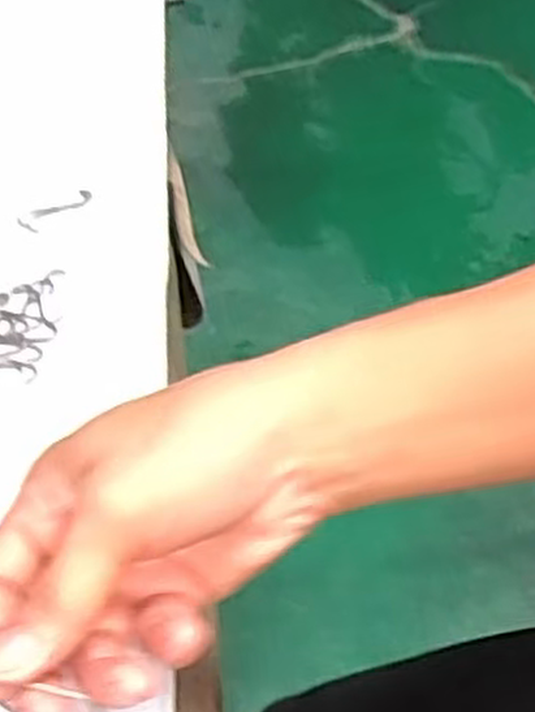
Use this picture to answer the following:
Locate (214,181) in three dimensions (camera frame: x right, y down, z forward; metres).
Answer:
(-0.091, -0.284, 1.684)

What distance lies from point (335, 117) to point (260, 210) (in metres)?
0.291

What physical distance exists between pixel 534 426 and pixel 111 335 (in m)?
0.231

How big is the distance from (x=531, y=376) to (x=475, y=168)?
151.6 cm

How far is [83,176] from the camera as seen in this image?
0.535m

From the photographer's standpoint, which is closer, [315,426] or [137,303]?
[315,426]

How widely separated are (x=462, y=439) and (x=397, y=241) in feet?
4.468

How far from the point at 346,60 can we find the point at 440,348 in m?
1.746

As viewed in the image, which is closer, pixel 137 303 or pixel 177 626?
pixel 177 626

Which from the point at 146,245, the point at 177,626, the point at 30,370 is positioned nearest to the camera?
the point at 177,626

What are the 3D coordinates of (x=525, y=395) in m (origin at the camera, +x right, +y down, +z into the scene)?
(0.073, 0.012, 0.287)

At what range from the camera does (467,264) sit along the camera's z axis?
63.04 inches

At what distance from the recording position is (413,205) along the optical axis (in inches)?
66.45

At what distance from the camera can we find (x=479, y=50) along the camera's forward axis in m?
2.029

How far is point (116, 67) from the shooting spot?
598 millimetres

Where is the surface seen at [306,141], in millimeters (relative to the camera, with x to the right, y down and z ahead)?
(65, -368, 1786)

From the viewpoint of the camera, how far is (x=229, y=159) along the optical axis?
1.734 meters

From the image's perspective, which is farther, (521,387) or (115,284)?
(115,284)

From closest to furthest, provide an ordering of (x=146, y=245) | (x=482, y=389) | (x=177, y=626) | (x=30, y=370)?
(x=177, y=626) < (x=482, y=389) < (x=30, y=370) < (x=146, y=245)

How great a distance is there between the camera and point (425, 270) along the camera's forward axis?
5.187ft

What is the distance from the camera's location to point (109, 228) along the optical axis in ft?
1.665

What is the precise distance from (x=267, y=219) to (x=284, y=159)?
0.142 metres

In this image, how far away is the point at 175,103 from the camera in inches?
76.56
